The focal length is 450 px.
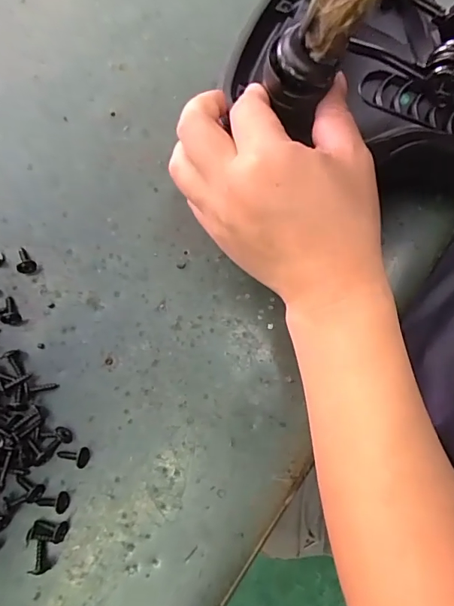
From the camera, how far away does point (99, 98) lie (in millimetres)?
364

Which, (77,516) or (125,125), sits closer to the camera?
(77,516)

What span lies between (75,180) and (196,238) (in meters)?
0.107

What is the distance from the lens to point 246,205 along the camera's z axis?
0.757 feet

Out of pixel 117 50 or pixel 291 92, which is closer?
pixel 291 92

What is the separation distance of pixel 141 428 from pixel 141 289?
3.83 inches

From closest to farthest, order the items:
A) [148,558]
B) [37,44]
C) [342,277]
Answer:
[342,277]
[148,558]
[37,44]

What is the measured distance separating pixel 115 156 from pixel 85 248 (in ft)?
0.261

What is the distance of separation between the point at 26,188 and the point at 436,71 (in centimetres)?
28.8

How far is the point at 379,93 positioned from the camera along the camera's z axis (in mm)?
315

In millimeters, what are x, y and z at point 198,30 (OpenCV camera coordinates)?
(-24, -232, 380)

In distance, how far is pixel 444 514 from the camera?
222 mm

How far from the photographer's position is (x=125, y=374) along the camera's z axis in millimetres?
309

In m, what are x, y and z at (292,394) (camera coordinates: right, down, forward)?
(0.045, 0.063, 0.306)

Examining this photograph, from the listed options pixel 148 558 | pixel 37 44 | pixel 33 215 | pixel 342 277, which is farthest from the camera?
pixel 37 44

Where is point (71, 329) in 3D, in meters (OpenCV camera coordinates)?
(-0.111, 0.019, 0.316)

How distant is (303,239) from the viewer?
0.231 m

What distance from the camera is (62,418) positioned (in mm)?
301

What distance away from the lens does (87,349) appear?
313 mm

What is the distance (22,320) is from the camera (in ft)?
1.039

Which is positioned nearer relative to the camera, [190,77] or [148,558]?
[148,558]

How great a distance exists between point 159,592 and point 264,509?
0.082 m

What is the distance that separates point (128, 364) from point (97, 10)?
1.011 feet
